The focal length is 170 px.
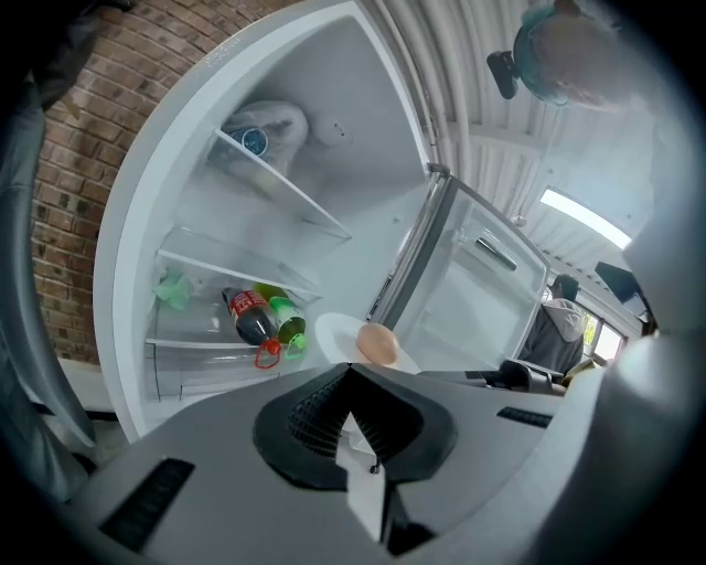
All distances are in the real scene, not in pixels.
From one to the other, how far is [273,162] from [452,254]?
0.508 meters

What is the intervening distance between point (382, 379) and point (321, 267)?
464mm

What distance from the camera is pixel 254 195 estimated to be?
1.509ft

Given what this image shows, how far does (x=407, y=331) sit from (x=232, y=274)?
38.8 cm

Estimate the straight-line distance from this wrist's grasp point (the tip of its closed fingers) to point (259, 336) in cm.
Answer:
31.4

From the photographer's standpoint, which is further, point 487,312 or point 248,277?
point 487,312

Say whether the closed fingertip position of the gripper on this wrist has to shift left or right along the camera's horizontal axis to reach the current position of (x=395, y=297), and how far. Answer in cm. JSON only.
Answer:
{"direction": "right", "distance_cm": 9.7}

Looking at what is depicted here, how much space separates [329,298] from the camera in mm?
486

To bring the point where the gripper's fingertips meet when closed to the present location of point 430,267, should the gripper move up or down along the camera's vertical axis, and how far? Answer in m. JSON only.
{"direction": "up", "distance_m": 0.089}

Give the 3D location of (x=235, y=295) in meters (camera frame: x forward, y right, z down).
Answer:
(0.424, -0.332, 0.035)

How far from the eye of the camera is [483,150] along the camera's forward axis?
1.146 m

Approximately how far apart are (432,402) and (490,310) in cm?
45.4

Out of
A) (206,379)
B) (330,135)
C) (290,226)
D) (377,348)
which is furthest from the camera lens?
(290,226)

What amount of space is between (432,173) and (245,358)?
0.686 metres

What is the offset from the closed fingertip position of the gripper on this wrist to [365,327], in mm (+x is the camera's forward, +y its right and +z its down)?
(86, 10, 0)

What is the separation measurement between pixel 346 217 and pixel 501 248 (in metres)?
0.465

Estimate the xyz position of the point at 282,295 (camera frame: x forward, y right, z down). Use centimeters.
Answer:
(51.5, -21.9, 4.0)

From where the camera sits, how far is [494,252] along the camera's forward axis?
30.6 cm

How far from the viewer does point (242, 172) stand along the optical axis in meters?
0.342

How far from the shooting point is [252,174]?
0.340 meters

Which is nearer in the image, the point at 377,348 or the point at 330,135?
the point at 377,348

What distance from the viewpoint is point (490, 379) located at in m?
0.133

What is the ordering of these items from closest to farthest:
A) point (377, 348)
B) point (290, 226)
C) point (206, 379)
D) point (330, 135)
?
point (377, 348) → point (206, 379) → point (330, 135) → point (290, 226)

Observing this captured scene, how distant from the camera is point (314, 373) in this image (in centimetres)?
9.2

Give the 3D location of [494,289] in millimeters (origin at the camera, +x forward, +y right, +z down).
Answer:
(362, 382, 18)

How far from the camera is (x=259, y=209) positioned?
495 mm

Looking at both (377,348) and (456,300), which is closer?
(377,348)
